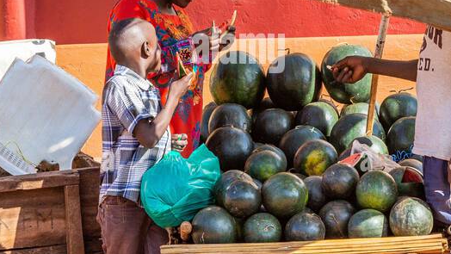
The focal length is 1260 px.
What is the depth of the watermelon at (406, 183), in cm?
614.1
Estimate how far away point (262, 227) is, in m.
5.92
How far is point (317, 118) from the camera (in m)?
6.88
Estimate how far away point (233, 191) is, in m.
6.13
